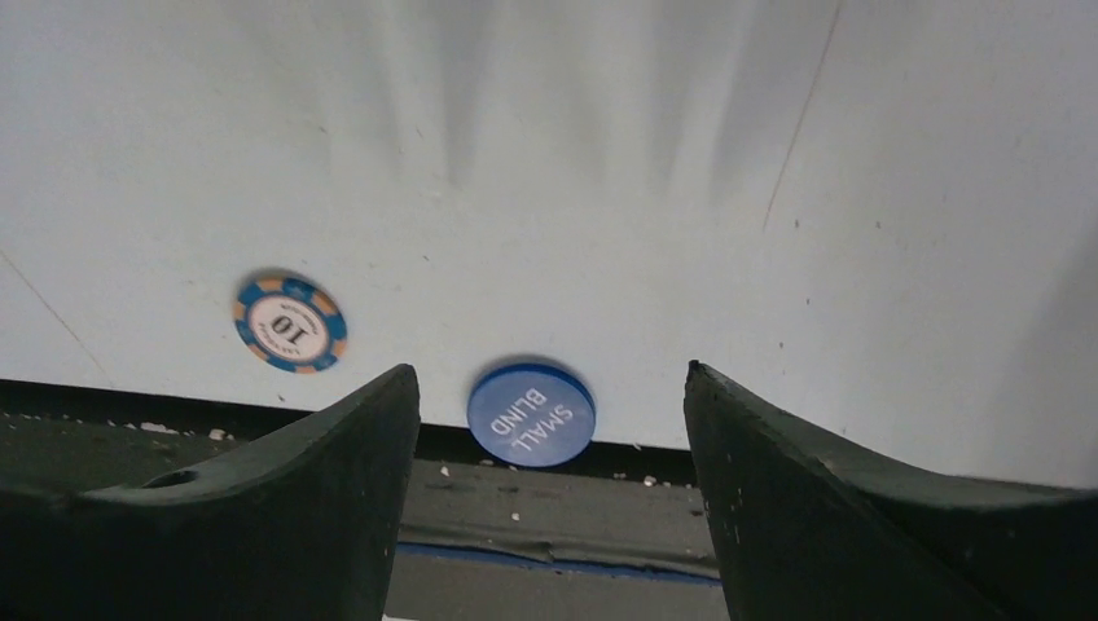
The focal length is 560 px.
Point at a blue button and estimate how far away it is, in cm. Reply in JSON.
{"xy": [531, 404], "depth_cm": 20.7}
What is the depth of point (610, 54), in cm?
14.4
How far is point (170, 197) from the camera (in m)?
0.175
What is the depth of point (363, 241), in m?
0.178
